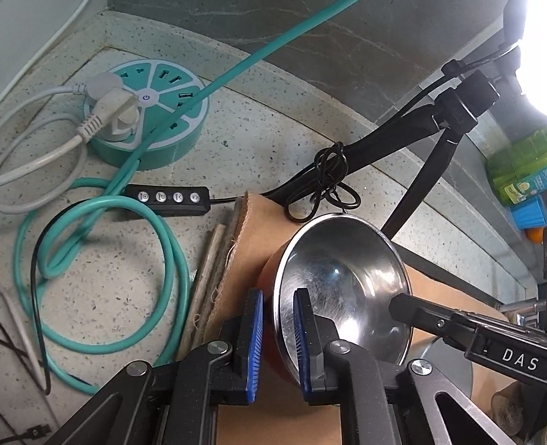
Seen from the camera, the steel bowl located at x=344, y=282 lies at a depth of 0.171 m.
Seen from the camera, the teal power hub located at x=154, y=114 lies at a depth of 0.190 m.
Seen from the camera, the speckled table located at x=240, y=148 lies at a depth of 0.249 m.
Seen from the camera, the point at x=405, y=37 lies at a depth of 0.175 m.
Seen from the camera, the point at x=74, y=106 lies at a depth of 0.187 m.
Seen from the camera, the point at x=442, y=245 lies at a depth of 0.344 m.
